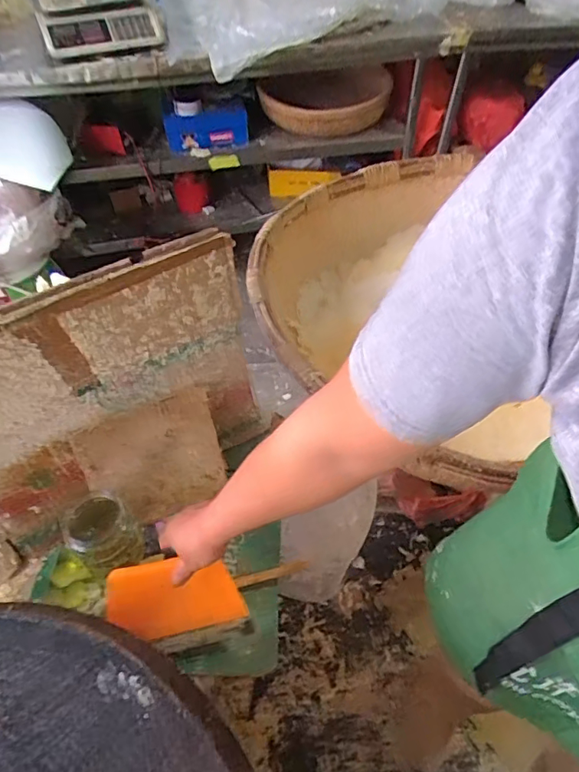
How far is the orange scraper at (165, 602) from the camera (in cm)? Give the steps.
Edge pixels: (105, 612), (235, 583)
Real size ≈ 17.7 cm
Apparent size = sqrt((235 - 105)^2 + (612 - 583)^2) = 133 px
Focal length ≈ 510 px
Depth = focal length * real size / apparent size = 510 * 17.7 / 133 = 67.9 cm
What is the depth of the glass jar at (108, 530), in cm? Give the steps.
Edge pixels: (83, 500), (135, 564)
Real size ≈ 12.1 cm
Apparent size = sqrt((135 - 83)^2 + (564 - 500)^2) = 82 px
Depth = focal length * real size / apparent size = 510 * 12.1 / 82 = 75.3 cm
